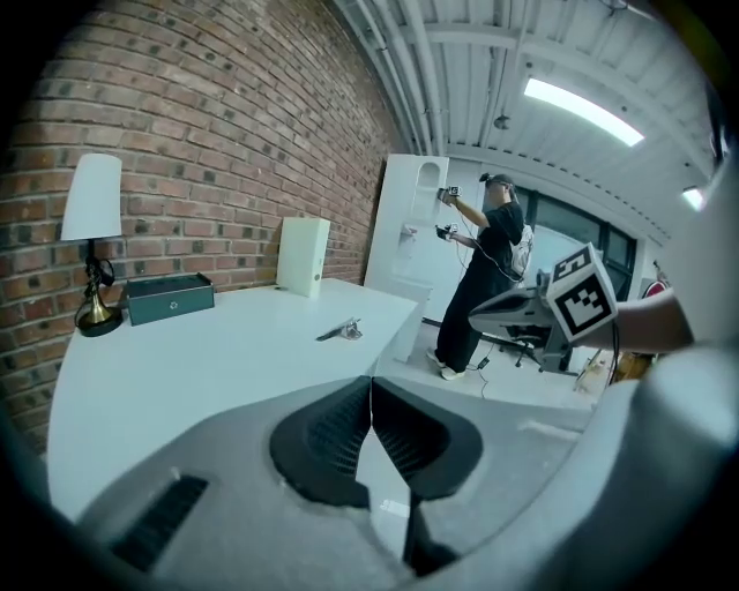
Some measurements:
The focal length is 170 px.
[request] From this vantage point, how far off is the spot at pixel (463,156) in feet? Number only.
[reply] 7.0
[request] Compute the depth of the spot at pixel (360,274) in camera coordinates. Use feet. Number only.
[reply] 5.6
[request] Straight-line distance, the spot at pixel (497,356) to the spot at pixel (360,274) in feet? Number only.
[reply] 6.7
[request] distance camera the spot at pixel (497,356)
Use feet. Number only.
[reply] 6.3
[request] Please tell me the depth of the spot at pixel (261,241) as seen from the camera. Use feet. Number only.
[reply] 2.2
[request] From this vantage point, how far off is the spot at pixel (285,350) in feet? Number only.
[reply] 1.1
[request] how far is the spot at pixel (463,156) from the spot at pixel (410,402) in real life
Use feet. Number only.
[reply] 10.9
